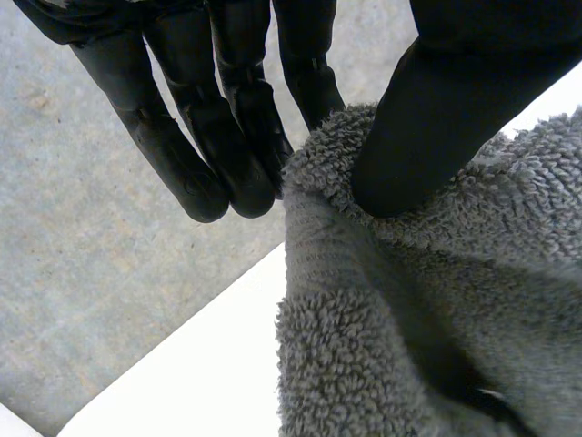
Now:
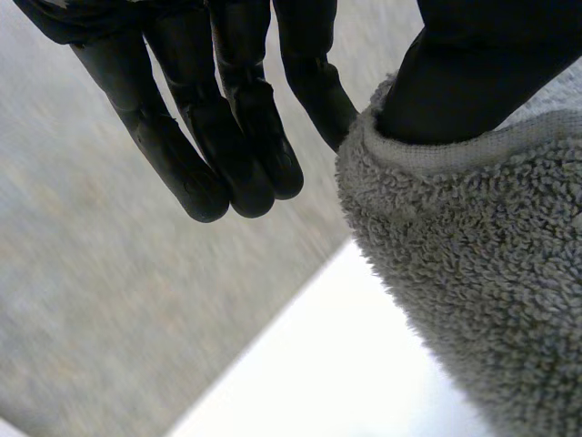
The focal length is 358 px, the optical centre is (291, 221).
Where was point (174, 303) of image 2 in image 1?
[129, 239]
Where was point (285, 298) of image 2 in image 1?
[258, 250]
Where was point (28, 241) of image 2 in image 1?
out of view
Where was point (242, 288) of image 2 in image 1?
[208, 232]
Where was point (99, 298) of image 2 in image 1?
[43, 221]
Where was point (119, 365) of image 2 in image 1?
[62, 299]
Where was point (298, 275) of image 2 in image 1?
[274, 227]
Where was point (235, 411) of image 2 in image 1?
[181, 361]
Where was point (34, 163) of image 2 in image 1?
out of view
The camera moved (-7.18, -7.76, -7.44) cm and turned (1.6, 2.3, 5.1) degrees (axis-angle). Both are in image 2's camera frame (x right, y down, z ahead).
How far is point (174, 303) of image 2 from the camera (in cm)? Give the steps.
In image 1: (129, 239)
Lens distortion: small
With the camera's turn undone = (129, 239) rotated by (-1.6, -2.3, -5.1) degrees = (114, 265)
Disparity in x = 114 - 174 = -60 px
Pixels from centre = 114 - 291 = -177 px
Depth = (focal length × move right - pixels from centre × move ahead) / disparity = (358 × (-7.18) - (-177) × (-7.44)) / (-60) = (-2570.44 - 1316.88) / (-60) = -3887.32 / (-60) = 64.8 cm
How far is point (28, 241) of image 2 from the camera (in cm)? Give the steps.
In image 1: out of view, so can't triangulate
Depth ≈ 53.3 cm
